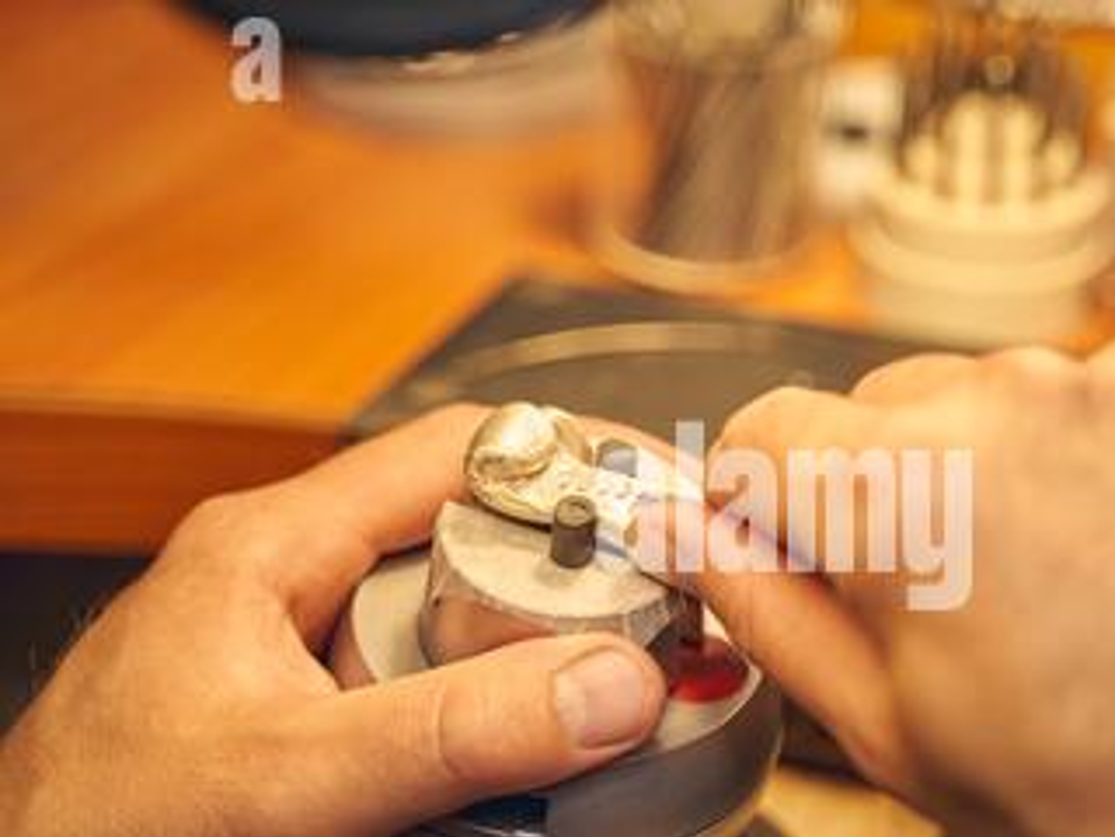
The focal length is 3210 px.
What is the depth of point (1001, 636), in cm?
47.1
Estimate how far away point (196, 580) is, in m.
0.56
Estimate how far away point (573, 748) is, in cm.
50.8
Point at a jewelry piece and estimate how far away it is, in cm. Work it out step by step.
Location: (566, 472)
Opposite edges: (468, 448), (698, 500)
Apparent size = sqrt((698 - 468)^2 + (500 - 448)^2) = 236 px
Real size ≈ 3.9 cm
Depth = focal length * real size / apparent size = 3210 * 3.9 / 236 = 53.0 cm
